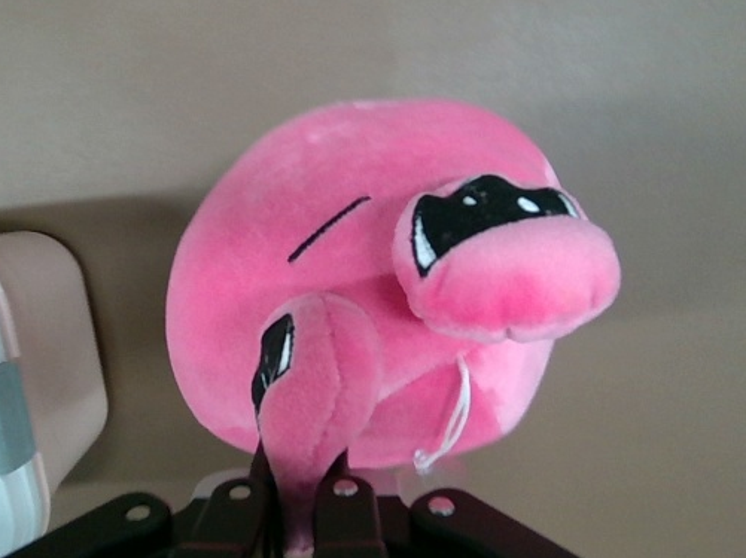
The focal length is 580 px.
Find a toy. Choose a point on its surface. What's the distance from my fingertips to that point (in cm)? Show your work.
Where the fingertips would meet: at (306, 444), depth ≈ 16.4 cm
Toy: at (381, 273), depth ≈ 18.3 cm
Ahead = object depth - fingertip depth = 18.3 - 16.4 = 1.9 cm
Right of the fingertips ≈ 2.3 cm
Down from the fingertips ≈ -4.8 cm
Total distance = sqrt(ahead^2 + right^2 + down^2) = sqrt(1.9^2 + 2.3^2 + (-4.8)^2) = 5.7 cm
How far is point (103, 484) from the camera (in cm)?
52.4
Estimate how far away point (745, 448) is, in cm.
45.6
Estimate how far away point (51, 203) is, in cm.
47.7
